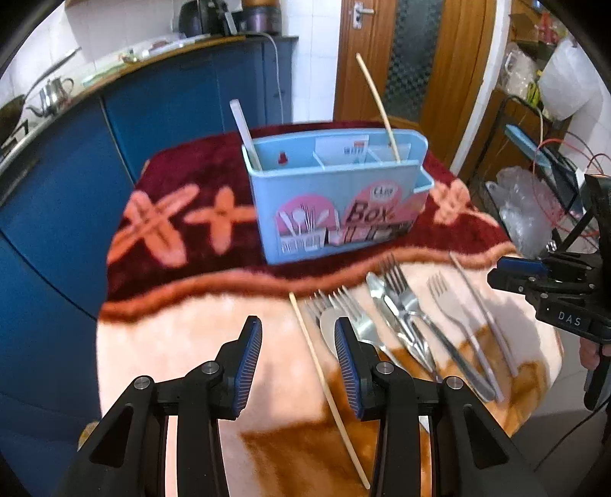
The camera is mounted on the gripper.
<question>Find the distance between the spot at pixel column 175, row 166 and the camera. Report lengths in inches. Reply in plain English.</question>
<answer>Along the camera's viewing axis, the spot at pixel column 175, row 166 is 13.5 inches out.</answer>
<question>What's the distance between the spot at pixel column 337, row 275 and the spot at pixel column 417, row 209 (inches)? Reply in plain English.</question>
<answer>The real-world distance between the spot at pixel column 337, row 275 and the spot at pixel column 417, row 209 is approximately 4.7 inches.</answer>
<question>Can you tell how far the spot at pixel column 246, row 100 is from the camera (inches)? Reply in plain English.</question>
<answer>The spot at pixel column 246, row 100 lies at roughly 35.5 inches from the camera.</answer>
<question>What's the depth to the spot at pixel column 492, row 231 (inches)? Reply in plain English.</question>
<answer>As far as I can tell, the spot at pixel column 492, row 231 is 11.0 inches from the camera.</answer>
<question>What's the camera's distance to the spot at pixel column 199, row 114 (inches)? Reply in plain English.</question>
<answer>Seen from the camera, the spot at pixel column 199, row 114 lies at a depth of 26.6 inches.</answer>
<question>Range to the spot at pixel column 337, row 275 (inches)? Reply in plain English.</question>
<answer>The scene depth at the spot at pixel column 337, row 275 is 9.2 inches.</answer>
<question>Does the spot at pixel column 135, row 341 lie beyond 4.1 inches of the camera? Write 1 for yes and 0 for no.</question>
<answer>1</answer>
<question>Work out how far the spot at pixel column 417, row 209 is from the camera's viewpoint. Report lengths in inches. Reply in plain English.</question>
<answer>The distance from the camera to the spot at pixel column 417, row 209 is 9.5 inches.</answer>
